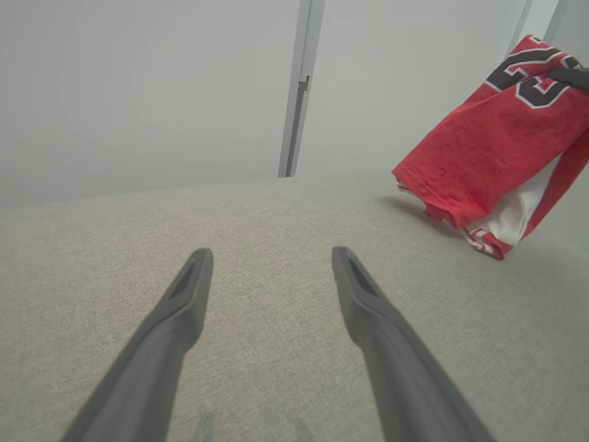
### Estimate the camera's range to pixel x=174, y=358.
About 6.5 centimetres.

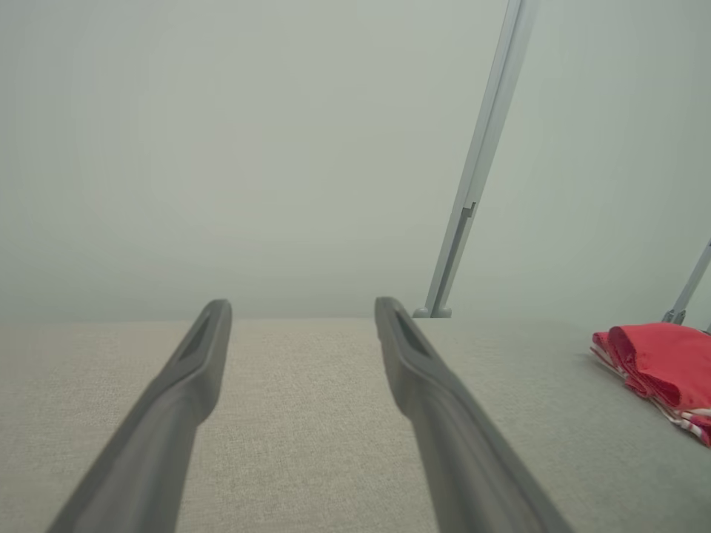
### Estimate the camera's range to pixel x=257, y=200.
About 65.9 centimetres.

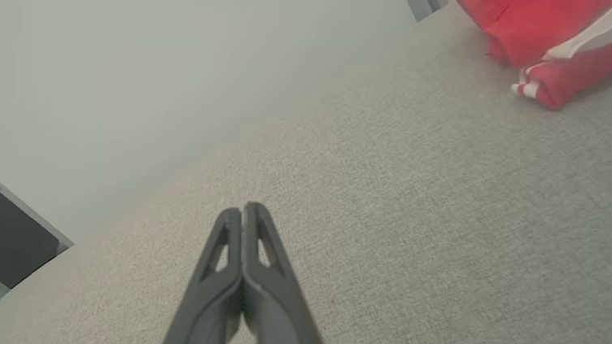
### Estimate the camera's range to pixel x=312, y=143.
About 38.4 centimetres.

